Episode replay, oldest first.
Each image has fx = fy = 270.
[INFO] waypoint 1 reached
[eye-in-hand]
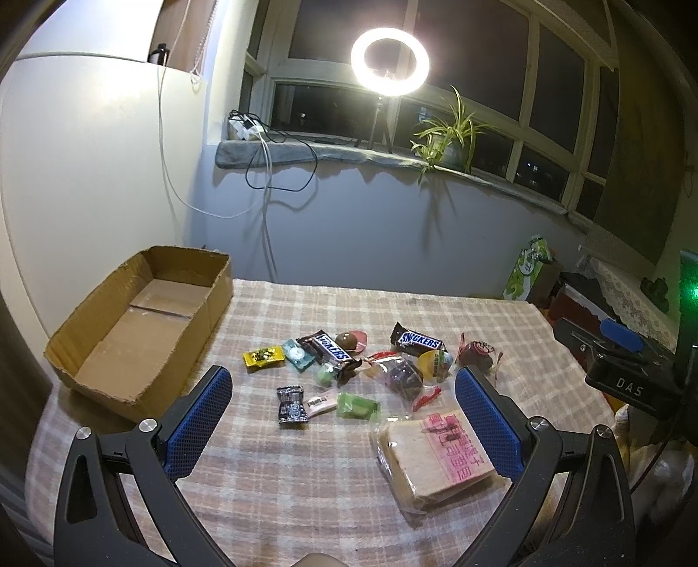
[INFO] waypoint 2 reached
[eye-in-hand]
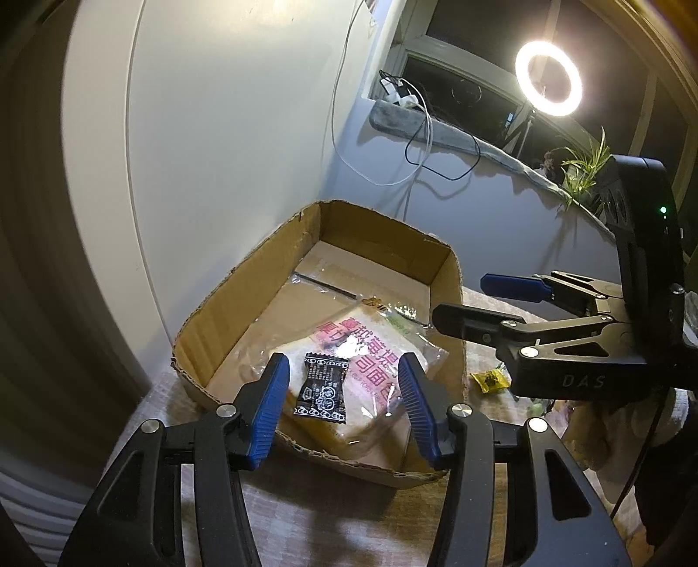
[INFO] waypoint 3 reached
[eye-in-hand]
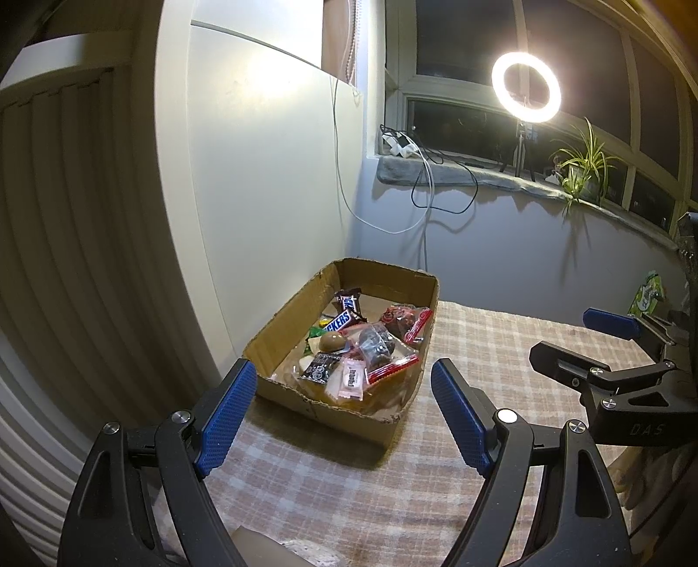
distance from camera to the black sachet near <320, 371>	0.25 m
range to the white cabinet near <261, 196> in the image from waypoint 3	0.31 m
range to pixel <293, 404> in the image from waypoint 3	0.23 m
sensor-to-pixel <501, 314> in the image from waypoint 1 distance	0.45 m
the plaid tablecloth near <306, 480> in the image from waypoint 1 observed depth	0.18 m
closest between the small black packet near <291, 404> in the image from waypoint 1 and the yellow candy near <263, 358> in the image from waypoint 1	the small black packet
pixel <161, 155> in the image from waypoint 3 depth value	0.15 m
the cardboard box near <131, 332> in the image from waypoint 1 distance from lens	0.27 m
